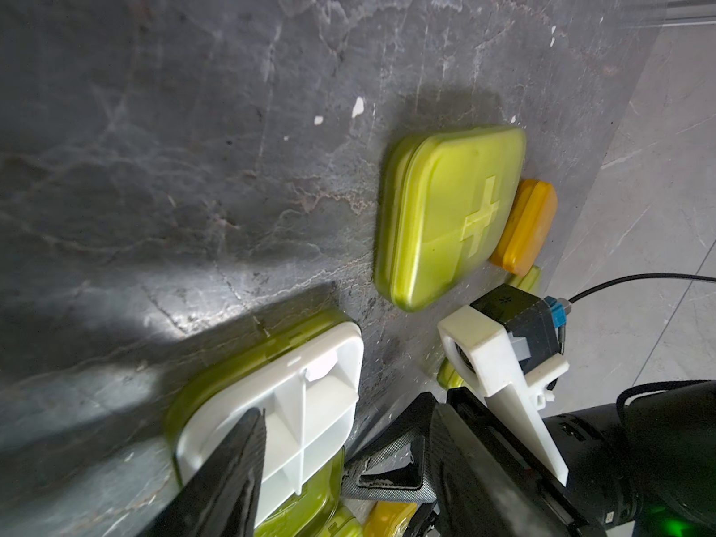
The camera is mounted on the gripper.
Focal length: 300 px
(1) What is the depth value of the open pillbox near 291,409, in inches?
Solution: 4 in
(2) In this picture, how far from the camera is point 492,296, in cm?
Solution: 16 cm
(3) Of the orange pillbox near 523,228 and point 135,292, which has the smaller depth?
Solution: point 135,292
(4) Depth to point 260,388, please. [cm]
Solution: 9 cm
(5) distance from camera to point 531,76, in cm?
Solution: 18 cm
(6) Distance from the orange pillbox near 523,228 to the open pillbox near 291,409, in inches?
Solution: 8 in
